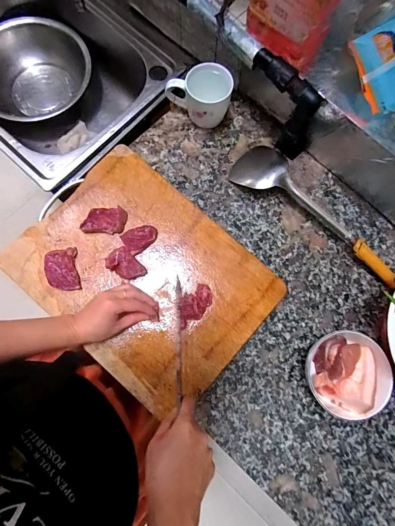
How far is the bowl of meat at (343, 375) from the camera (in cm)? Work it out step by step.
Opposite edges: (349, 330), (349, 420)
Physical size ≈ 14.2 cm
Apparent size = 420 − 330 = 90 px
Focal length ≈ 310 px
Depth = focal length × physical size / apparent size = 310 × 14.2 / 90 = 48.9 cm
